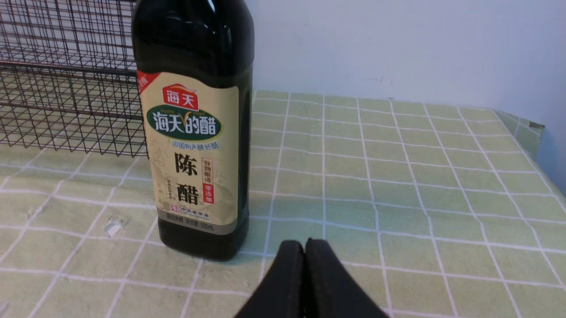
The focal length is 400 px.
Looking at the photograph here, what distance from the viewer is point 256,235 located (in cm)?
35.1

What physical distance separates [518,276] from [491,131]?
0.280 meters

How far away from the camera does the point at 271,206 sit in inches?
15.17

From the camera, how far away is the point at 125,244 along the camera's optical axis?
0.329 m

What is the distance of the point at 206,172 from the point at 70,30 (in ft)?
1.360

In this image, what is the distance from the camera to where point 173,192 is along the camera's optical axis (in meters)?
0.277

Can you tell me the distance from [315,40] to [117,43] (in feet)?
0.886

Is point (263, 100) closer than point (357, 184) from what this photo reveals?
No

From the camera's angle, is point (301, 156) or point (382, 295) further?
point (301, 156)

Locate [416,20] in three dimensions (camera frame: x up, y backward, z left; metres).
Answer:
(0.198, -0.545, -0.169)

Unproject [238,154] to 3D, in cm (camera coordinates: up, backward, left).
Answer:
(0.8, -25.8, 3.4)

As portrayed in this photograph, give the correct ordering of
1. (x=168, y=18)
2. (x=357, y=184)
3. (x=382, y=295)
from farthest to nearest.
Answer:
(x=357, y=184), (x=382, y=295), (x=168, y=18)

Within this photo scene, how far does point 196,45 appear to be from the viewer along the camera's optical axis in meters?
0.207

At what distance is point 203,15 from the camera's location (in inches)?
7.88

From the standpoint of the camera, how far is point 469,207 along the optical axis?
41.8cm

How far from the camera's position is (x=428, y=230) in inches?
14.93

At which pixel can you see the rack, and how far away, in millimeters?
(66, 88), 514 millimeters

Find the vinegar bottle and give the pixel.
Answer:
(199, 133)

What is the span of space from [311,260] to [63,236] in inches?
11.81
